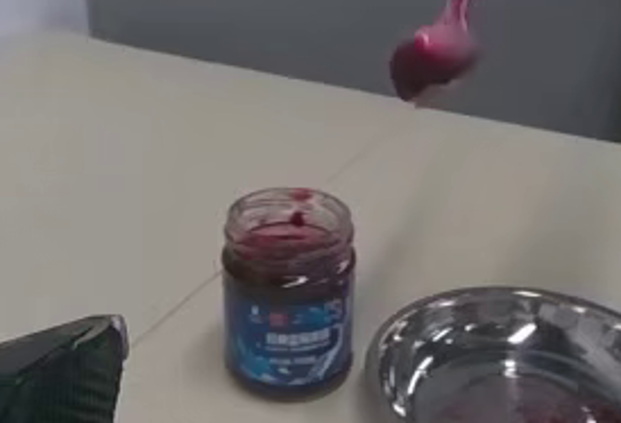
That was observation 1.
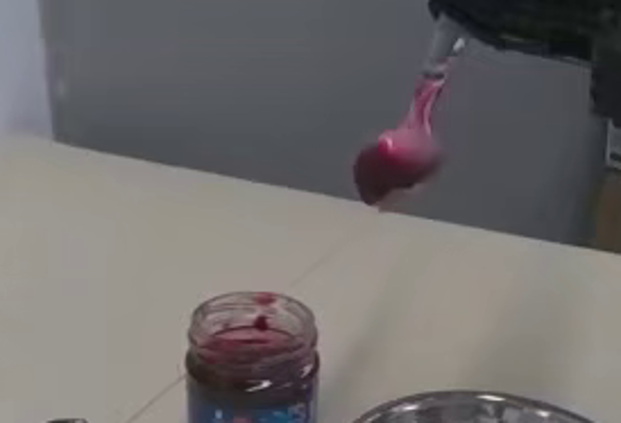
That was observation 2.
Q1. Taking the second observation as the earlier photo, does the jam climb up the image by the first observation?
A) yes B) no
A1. A

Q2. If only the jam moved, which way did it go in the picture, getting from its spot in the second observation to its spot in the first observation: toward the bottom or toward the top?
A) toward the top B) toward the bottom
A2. A

